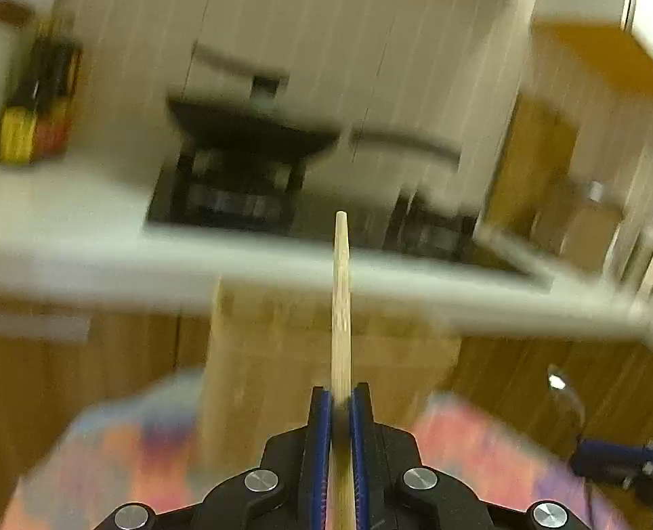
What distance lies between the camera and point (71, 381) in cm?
41.8

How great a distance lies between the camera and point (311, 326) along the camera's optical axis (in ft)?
1.110

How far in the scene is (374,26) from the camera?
36.19 inches

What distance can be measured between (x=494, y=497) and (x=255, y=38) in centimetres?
96.9

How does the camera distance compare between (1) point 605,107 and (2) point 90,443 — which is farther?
(1) point 605,107

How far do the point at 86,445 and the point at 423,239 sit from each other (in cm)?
66.4

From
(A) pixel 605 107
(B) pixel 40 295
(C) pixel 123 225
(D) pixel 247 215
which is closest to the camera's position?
(B) pixel 40 295

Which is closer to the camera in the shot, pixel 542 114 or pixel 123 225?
pixel 123 225

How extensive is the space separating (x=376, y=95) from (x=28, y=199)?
2.715 feet

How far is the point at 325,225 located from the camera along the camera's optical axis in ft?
2.217

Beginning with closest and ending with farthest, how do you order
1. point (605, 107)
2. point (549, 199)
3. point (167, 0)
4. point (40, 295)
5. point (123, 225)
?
1. point (40, 295)
2. point (123, 225)
3. point (167, 0)
4. point (549, 199)
5. point (605, 107)

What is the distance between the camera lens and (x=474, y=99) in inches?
42.65

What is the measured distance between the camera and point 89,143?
816mm

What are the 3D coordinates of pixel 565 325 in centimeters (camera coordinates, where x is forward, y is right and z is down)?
(66.3, 43.4, 10.3)

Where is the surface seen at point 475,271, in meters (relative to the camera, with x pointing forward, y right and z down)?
(0.680, 0.254, 0.008)

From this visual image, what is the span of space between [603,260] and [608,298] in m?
0.185

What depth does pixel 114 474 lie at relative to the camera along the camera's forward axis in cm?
26.6

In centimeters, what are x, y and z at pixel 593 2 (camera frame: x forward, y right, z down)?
(79.5, 71.3, -74.2)

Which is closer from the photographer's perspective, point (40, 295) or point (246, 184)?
point (40, 295)

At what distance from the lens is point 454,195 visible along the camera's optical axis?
1197 mm

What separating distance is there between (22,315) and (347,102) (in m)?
0.858

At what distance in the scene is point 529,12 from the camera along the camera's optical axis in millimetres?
1009

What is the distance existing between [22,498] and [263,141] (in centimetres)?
53.0
